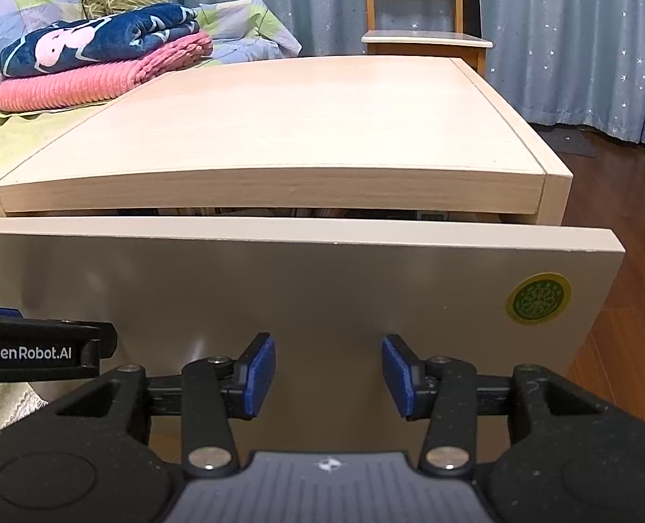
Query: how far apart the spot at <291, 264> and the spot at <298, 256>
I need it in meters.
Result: ~0.004 metres.
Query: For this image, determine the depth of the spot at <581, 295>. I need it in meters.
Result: ~0.120 metres.
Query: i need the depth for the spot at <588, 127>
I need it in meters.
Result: ~1.416 metres.
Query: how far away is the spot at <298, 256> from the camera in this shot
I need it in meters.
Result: ~0.124 metres.
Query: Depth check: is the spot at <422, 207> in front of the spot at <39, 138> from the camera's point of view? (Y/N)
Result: Y.
